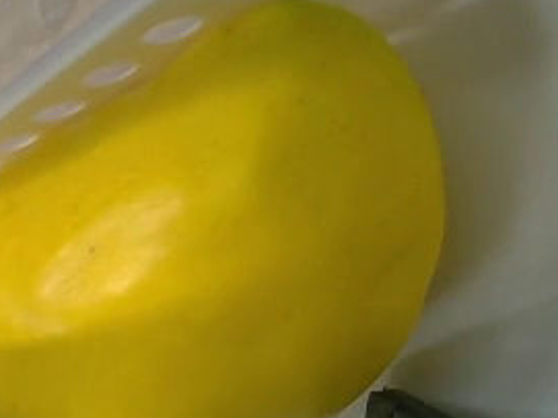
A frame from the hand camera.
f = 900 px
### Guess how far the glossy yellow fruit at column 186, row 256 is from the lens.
~0.111m

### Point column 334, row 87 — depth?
~0.115m

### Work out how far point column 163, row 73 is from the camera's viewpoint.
~0.118m

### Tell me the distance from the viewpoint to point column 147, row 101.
~0.117m

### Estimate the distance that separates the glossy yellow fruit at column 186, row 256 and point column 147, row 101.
~0.022m

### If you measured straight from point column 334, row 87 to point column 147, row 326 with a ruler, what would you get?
~0.038m

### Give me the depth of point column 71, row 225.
~0.116m

